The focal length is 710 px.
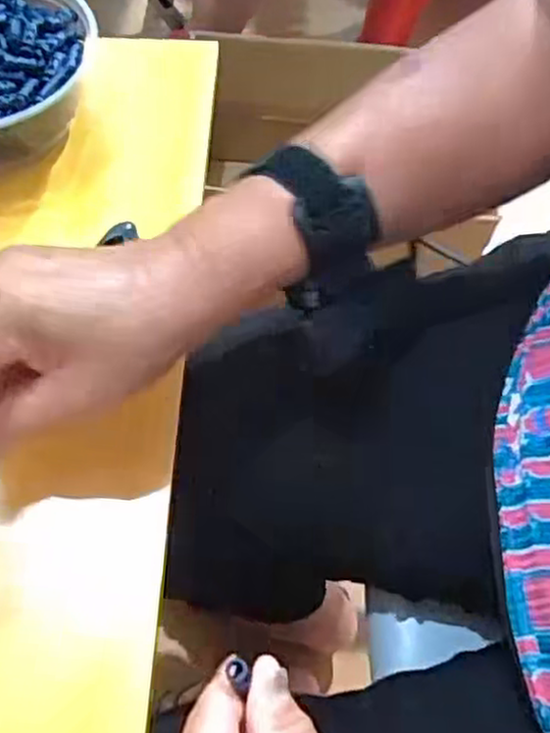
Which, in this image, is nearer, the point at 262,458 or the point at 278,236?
the point at 278,236

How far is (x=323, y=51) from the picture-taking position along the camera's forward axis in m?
0.838

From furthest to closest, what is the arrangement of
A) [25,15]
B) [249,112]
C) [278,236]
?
[249,112] > [25,15] > [278,236]

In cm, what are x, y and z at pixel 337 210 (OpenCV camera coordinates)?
(2.6, -6.7, 29.3)

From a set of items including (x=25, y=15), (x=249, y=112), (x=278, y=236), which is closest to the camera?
(x=278, y=236)

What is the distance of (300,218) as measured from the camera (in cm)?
28.9

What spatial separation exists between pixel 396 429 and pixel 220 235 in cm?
15.7

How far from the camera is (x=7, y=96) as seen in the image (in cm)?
35.4

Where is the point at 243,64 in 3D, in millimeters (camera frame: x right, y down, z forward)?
(-39, -382, 843)

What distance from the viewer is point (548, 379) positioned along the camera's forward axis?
0.309m

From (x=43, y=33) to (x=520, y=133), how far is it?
0.857 ft

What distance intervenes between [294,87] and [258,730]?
2.590 ft

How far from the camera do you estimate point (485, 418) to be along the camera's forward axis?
381 mm

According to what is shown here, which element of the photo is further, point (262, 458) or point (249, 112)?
point (249, 112)

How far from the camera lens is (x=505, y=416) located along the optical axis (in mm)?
335

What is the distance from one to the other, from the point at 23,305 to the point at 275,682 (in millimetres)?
165

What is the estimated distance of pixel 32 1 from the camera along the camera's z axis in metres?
0.397

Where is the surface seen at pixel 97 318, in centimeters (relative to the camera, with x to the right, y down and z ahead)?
(-6.9, -1.9, 26.7)

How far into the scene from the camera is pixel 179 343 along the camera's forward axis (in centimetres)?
28.1

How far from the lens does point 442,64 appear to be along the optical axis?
0.296m

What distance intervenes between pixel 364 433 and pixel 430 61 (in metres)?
0.188

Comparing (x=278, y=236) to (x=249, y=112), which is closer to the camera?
(x=278, y=236)

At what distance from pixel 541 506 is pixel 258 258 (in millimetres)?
148
